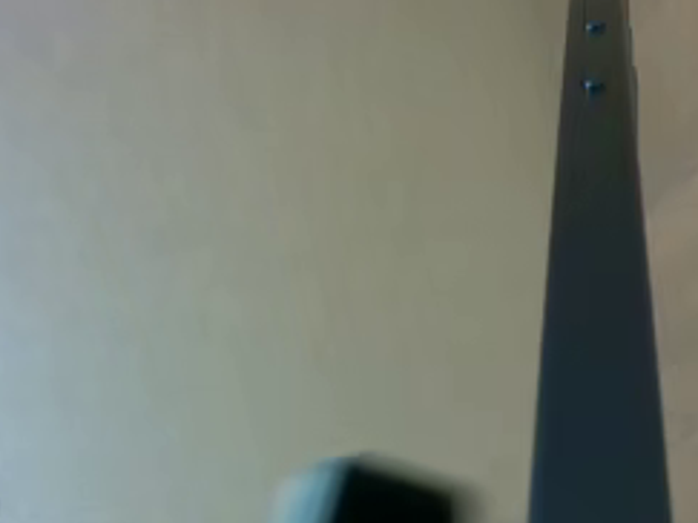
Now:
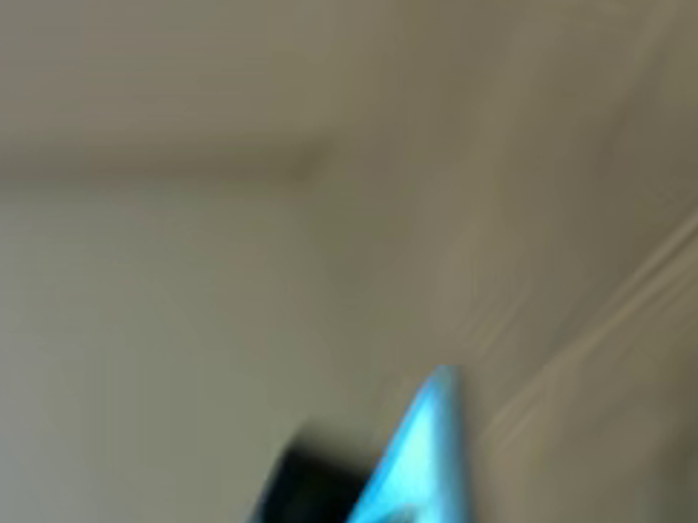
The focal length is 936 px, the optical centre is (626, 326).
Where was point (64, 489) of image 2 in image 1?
[295, 213]
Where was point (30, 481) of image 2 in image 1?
[265, 202]
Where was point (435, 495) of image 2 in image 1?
moved
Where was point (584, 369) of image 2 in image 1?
out of view
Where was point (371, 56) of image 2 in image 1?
out of view
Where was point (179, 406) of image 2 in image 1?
[397, 138]
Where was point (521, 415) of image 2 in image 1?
out of view
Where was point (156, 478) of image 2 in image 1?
[377, 207]
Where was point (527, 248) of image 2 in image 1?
out of view
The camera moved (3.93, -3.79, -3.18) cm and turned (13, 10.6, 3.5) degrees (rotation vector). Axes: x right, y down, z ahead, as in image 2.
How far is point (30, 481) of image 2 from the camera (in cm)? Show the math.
Same point in image 1: (265, 202)
Lens distortion: too large to triangulate
Depth ≈ 82.3 cm
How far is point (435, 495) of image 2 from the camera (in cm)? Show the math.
Same point in image 1: it moved, so can't triangulate
Depth ≈ 21.9 cm
